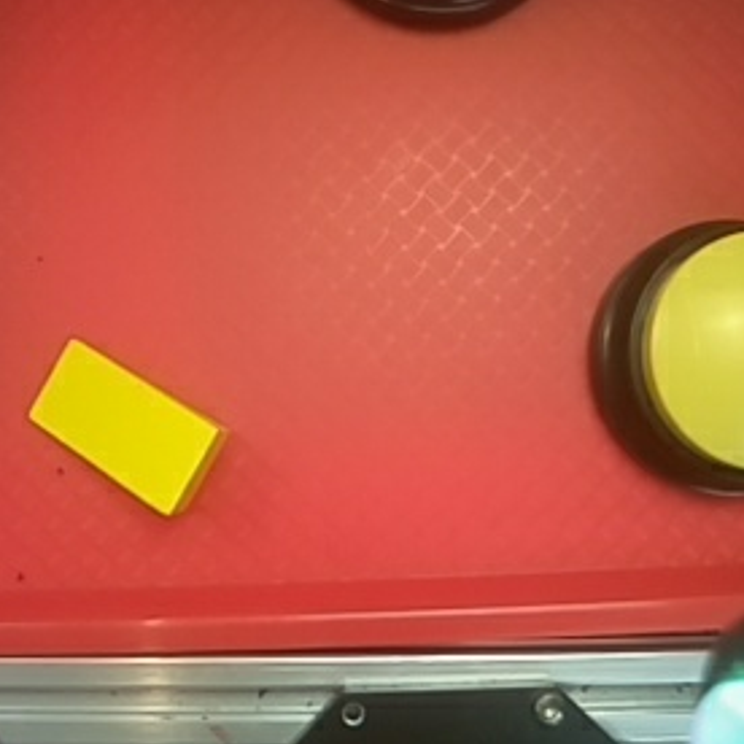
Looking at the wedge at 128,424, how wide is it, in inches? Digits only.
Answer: 1.4
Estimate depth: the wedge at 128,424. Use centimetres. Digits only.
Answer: 31.9
